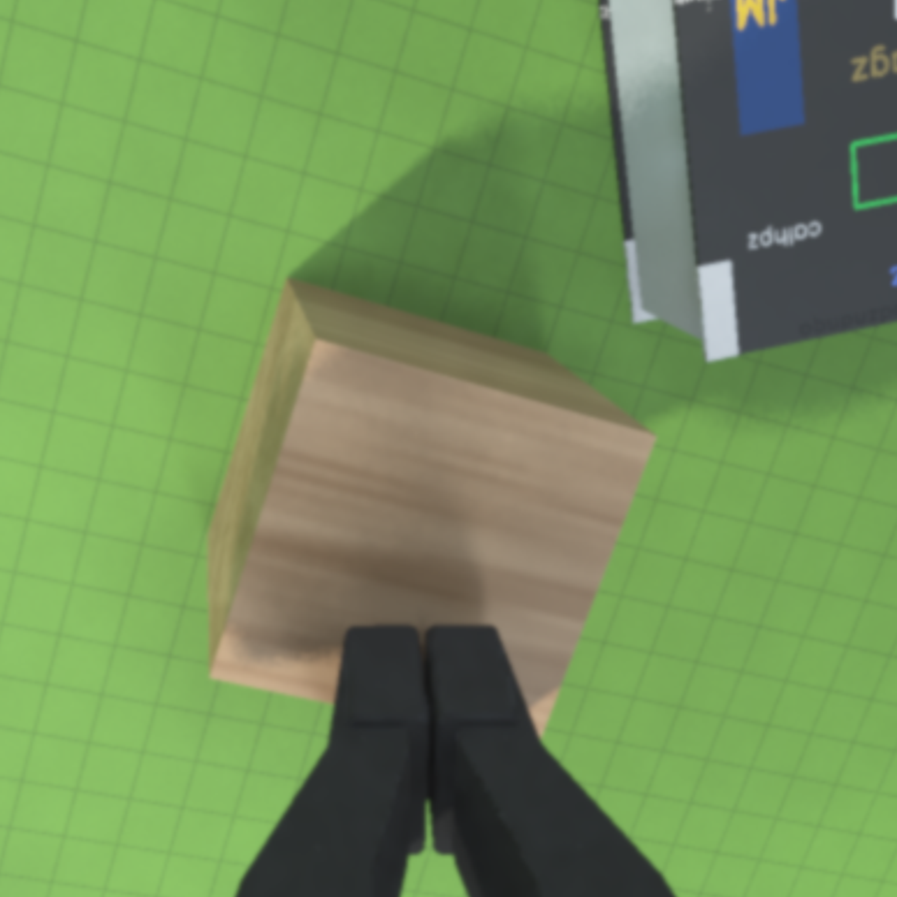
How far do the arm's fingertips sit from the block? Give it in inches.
About 1.0in.

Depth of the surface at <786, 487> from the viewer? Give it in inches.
About 7.9in.

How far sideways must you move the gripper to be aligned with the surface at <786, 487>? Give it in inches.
Right by 2.8in.

